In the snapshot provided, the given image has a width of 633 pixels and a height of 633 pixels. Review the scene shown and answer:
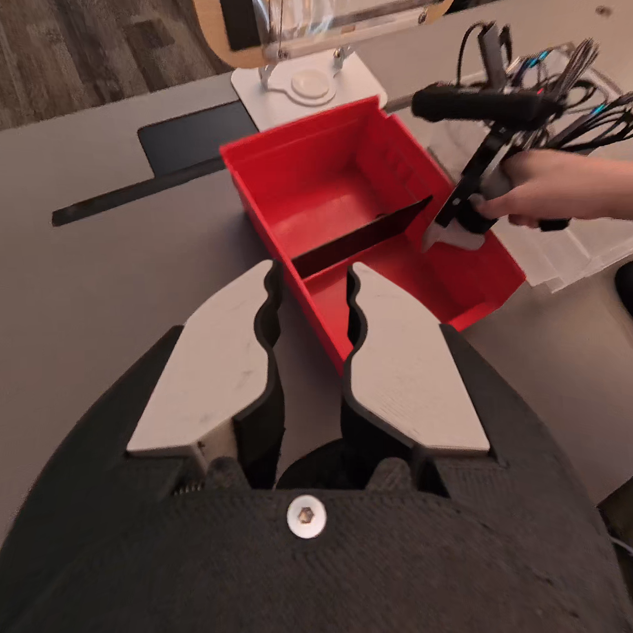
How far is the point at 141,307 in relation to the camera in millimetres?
393

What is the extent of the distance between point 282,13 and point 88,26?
188.9 centimetres

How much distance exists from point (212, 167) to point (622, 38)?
2.834ft

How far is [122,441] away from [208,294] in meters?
0.355

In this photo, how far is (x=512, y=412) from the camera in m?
0.071

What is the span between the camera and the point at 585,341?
430 millimetres

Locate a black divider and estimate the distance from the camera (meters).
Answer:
(361, 235), 0.380 meters

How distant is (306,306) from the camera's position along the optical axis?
0.324 meters

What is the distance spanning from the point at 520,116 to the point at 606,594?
1.113ft

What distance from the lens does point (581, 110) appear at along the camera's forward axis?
437 millimetres

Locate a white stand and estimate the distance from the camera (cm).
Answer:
[306, 87], 49.6 cm

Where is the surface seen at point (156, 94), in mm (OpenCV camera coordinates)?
(-250, -350, 482)

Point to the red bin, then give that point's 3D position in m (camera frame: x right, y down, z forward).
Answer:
[348, 167], at (0.048, -0.225, 0.470)

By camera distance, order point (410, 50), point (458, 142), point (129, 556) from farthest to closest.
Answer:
point (410, 50) → point (458, 142) → point (129, 556)

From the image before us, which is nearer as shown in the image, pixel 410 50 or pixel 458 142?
pixel 458 142

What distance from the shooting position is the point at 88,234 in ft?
1.352

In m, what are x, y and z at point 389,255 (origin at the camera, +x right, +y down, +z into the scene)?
(0.098, -0.086, 0.437)

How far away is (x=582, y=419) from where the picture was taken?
0.403 meters

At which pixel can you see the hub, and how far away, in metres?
(492,57), 0.333 metres

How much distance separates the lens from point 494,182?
12.22 inches

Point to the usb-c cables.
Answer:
[584,126]

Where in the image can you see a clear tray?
(603, 252)

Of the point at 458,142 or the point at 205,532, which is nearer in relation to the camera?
the point at 205,532
